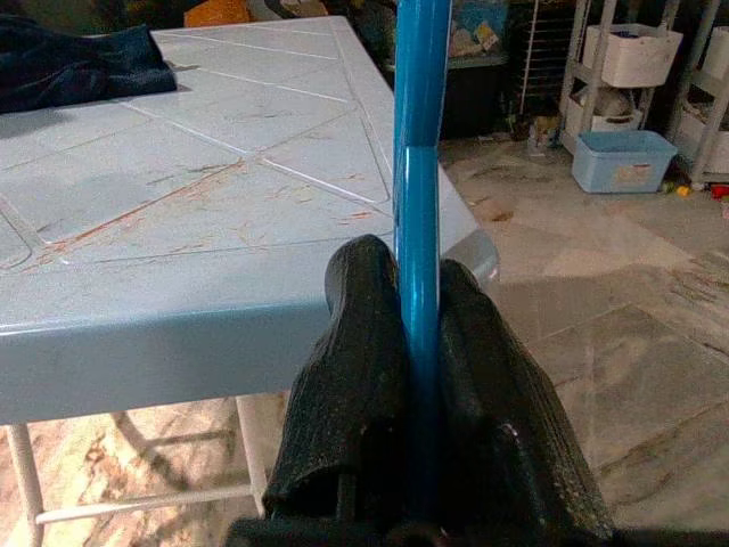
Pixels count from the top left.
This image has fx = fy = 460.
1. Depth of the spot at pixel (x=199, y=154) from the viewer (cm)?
About 27.9 cm
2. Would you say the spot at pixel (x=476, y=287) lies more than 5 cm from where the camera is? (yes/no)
Yes
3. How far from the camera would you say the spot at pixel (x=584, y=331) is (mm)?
About 1129 mm
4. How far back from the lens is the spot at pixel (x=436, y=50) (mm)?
About 73 mm
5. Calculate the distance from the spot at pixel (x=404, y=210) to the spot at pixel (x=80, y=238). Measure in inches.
About 6.9 in
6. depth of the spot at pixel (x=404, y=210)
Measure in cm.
About 7.9 cm
